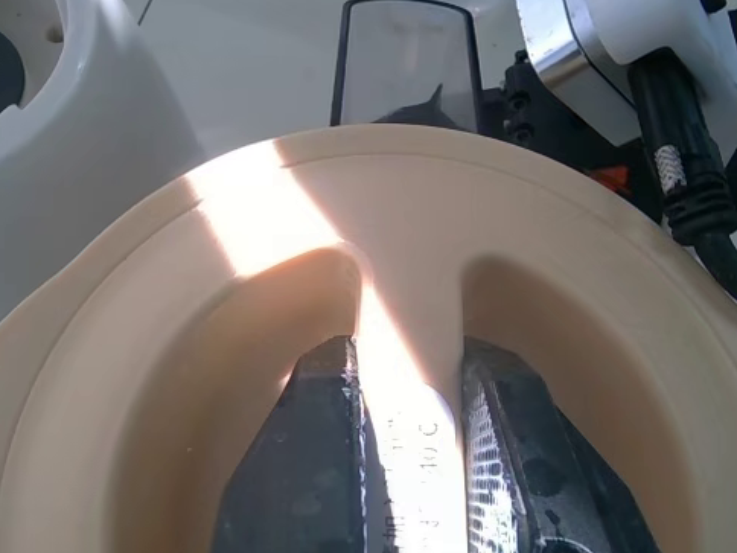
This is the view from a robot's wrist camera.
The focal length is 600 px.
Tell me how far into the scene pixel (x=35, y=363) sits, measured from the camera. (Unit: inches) I'd estimate 3.7 in.
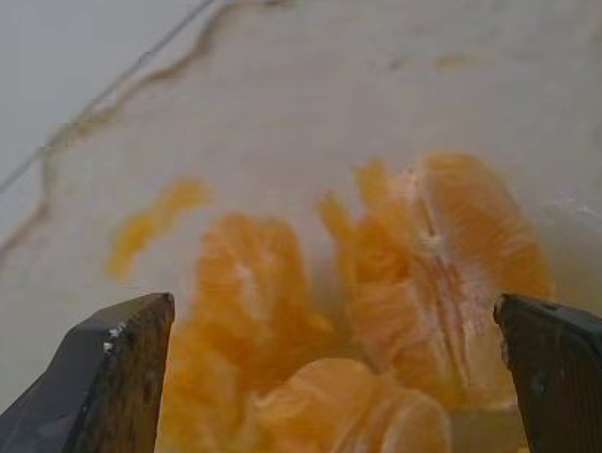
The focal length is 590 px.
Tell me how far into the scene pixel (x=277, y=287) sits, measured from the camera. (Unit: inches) I'd estimate 5.2 in.
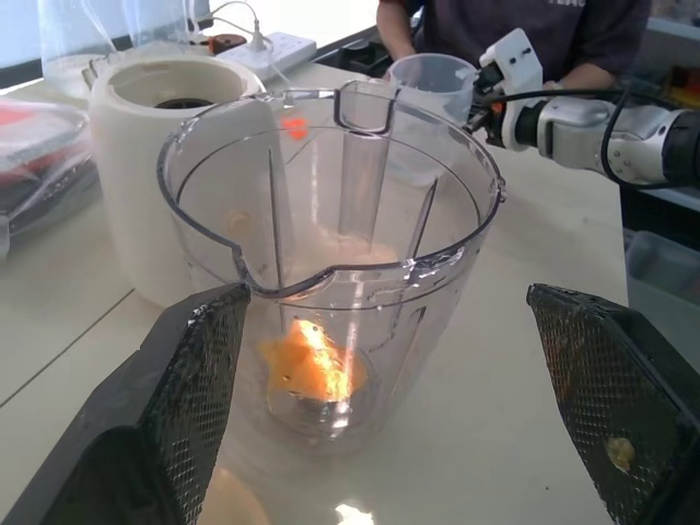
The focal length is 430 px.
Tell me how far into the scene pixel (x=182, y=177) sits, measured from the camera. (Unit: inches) I'd estimate 6.4 in.
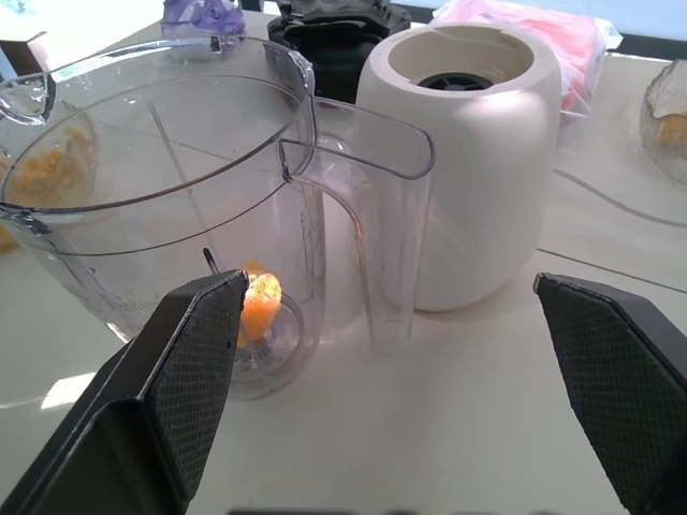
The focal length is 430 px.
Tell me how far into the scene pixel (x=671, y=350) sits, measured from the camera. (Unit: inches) I'd estimate 2.5 in.
